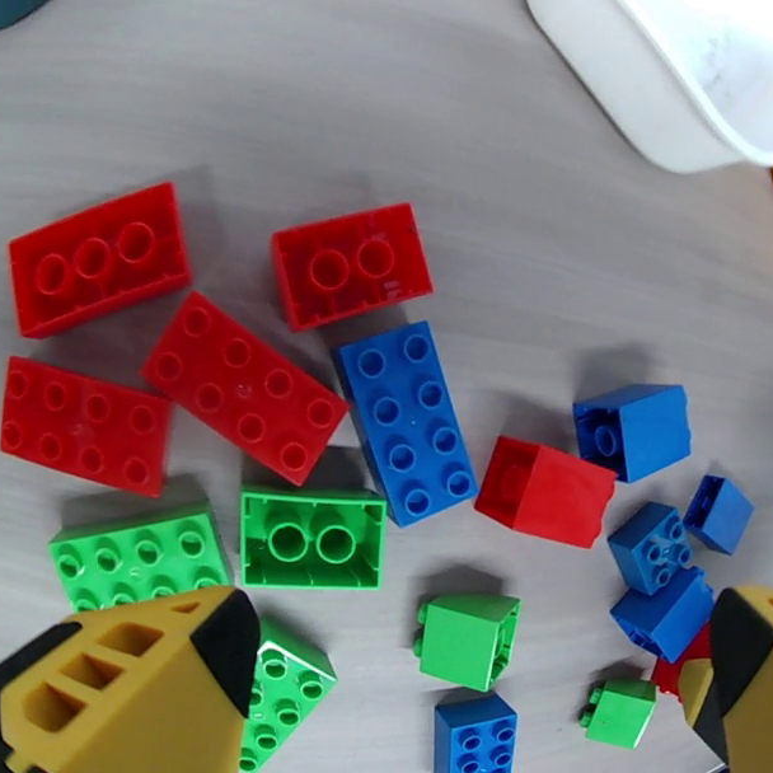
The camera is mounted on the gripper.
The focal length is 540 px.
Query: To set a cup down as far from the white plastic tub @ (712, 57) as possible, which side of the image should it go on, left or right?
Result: left
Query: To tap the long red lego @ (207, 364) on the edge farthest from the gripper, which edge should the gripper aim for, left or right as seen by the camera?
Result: left
